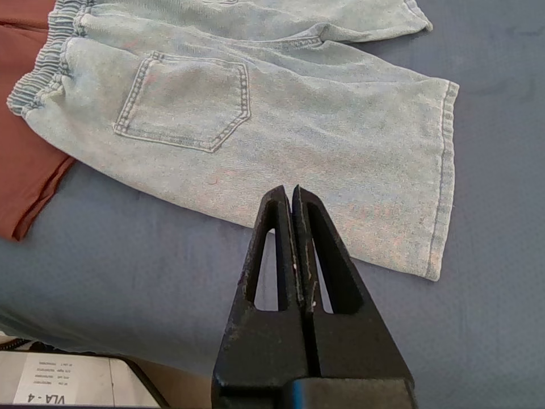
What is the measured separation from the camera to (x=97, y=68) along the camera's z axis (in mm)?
445

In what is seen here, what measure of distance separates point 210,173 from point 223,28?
22.8 centimetres

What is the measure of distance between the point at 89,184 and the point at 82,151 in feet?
0.130

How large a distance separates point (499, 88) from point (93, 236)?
552 mm

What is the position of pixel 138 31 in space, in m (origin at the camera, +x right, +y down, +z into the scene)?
(-0.177, -0.228, 0.471)

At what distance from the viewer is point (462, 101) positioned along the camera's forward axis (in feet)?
1.627

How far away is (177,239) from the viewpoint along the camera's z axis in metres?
0.397

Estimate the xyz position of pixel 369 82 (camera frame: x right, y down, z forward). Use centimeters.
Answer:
(13.0, -16.3, 49.4)

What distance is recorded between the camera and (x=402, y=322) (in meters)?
0.376

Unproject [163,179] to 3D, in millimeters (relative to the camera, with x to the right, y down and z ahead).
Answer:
(-124, -28, 410)

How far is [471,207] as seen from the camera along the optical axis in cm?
43.3

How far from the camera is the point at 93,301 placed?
14.68 inches

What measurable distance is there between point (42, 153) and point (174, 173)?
0.518 feet

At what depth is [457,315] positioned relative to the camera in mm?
384

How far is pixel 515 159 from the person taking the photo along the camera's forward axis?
46.0 centimetres

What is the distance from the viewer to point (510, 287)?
15.70 inches

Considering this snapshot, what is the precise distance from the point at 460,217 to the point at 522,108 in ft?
0.629

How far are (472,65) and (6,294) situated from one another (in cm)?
65.3
